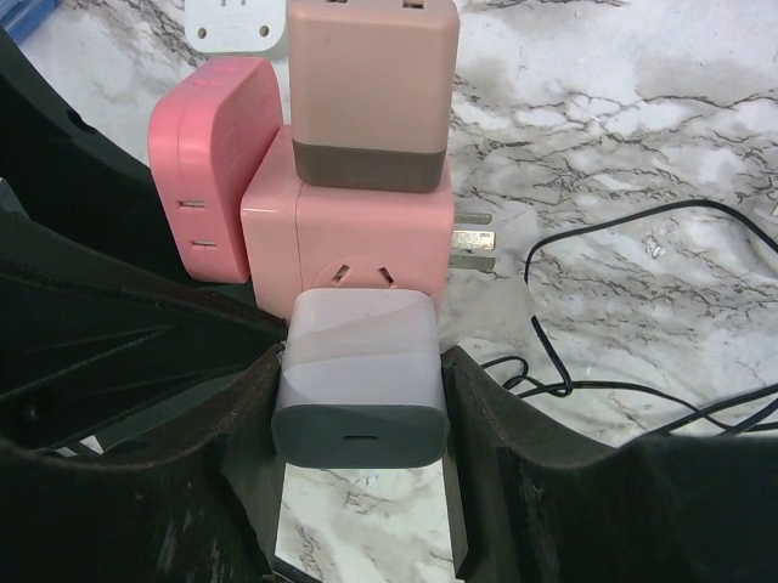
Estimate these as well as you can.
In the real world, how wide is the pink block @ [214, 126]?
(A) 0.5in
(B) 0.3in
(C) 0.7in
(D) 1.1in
D
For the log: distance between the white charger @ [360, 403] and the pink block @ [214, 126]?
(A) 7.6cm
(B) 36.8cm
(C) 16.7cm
A
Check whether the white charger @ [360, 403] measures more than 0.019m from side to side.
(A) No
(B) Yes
B
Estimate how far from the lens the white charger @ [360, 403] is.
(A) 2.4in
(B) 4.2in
B
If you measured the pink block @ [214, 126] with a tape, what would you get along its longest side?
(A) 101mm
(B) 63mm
B
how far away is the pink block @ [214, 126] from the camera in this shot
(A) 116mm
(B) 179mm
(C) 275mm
A
